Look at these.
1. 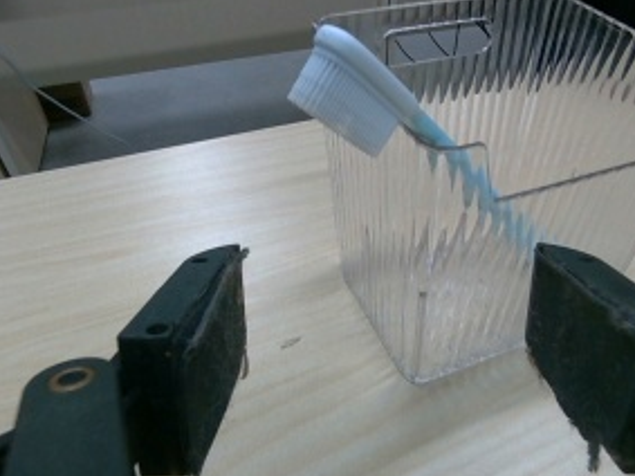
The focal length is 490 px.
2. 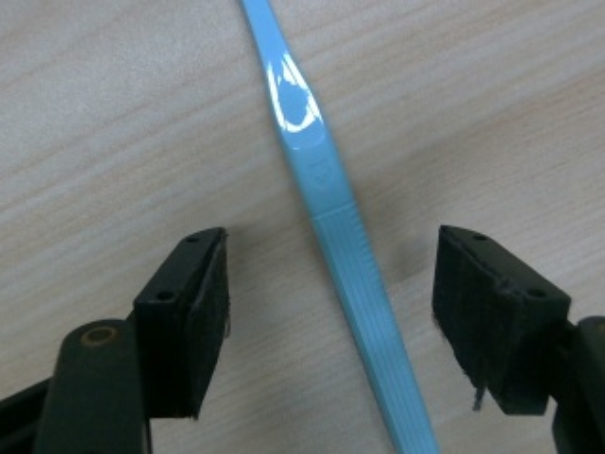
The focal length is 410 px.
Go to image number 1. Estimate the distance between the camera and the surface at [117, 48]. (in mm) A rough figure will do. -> From the lens, the surface at [117, 48] is about 1349 millimetres away.
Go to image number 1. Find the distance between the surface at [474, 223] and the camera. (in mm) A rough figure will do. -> Looking through the camera, the surface at [474, 223] is about 137 millimetres away.
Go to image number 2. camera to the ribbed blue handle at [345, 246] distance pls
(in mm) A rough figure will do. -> Along the camera's viewing axis, the ribbed blue handle at [345, 246] is 114 millimetres out.
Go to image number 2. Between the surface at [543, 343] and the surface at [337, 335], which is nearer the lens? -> Between the surface at [337, 335] and the surface at [543, 343], the lens is nearest to the surface at [543, 343].
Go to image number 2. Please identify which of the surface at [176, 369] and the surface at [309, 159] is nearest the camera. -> Between the surface at [176, 369] and the surface at [309, 159], the lens is nearest to the surface at [176, 369].
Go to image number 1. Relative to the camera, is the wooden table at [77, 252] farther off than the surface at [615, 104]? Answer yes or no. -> yes
